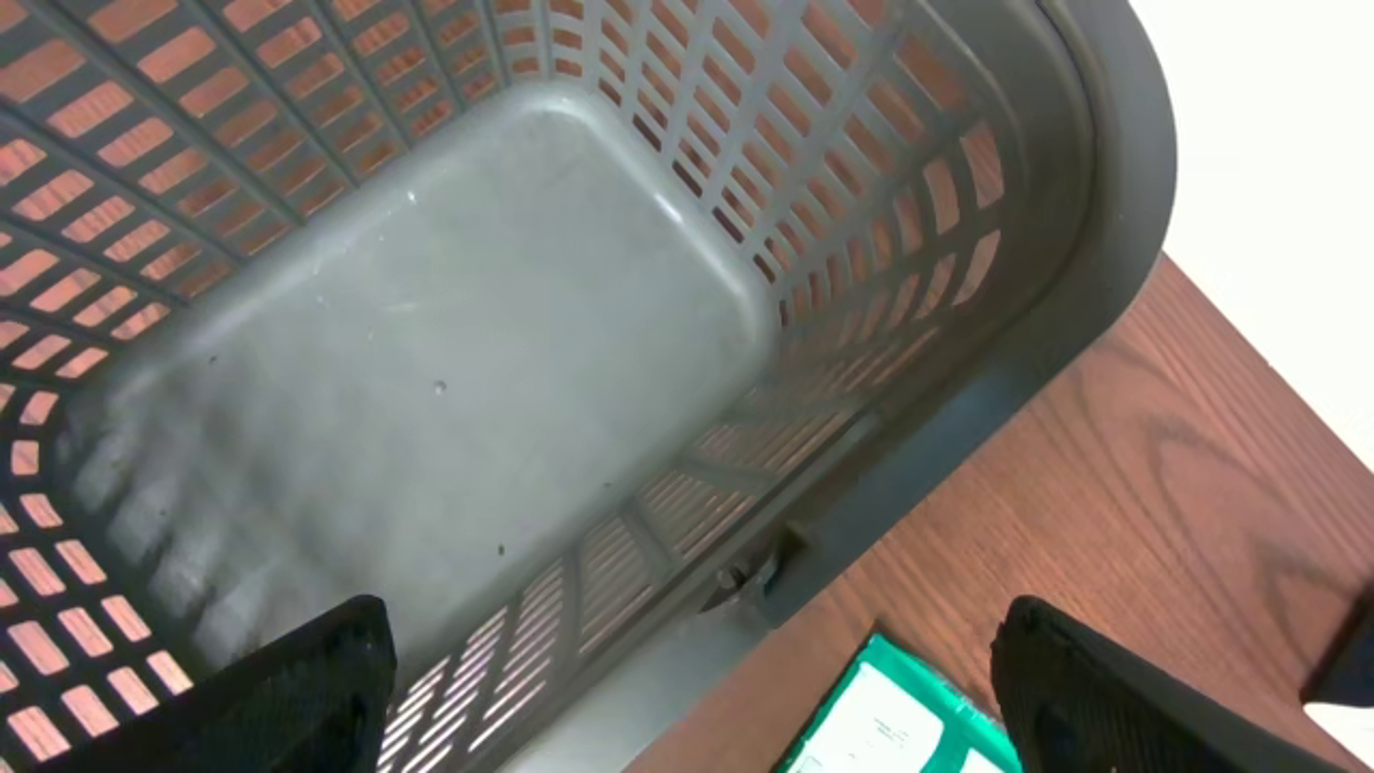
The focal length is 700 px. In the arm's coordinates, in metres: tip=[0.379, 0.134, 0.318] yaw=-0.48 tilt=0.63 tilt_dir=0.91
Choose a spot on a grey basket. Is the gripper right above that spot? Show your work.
Grey basket: pixel (430, 368)
Going straight down, the gripper lands at: (622, 540)
Gap right in the image ≈ -0.109 m
Gap up in the image ≈ 0.092 m
Image right, in the arm's axes = (cos(yaw), sin(yaw)) = (cos(-0.48), sin(-0.48)) = (0.887, -0.462)
Image up, in the arm's axes = (-sin(yaw), cos(yaw)) = (0.462, 0.887)
Move = gap right × image right + gap up × image up = -0.109 × (0.887, -0.462) + 0.092 × (0.462, 0.887) = (-0.054, 0.132) m
New position = tip + move = (0.379, 0.134) + (-0.054, 0.132) = (0.325, 0.266) m
Distance to move = √((-0.054)² + 0.132²) = 0.143 m
Lined up (within 0.02 m)? 0.143 ≥ 0.02, so no
